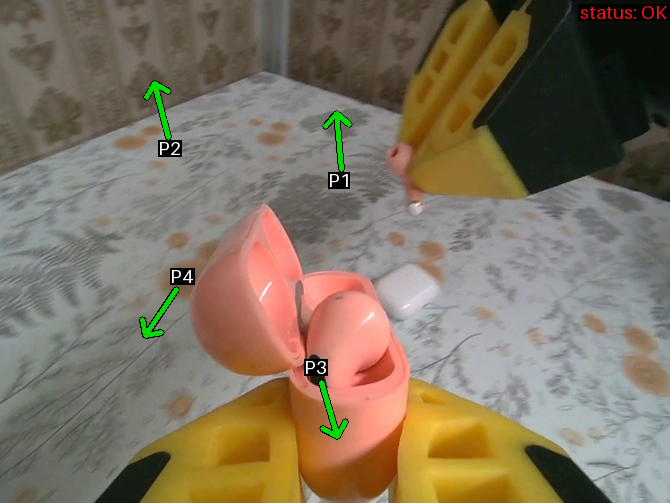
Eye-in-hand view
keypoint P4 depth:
318 mm
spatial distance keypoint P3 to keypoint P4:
294 mm
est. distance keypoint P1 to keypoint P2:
280 mm
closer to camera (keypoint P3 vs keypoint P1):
keypoint P3
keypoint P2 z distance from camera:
620 mm
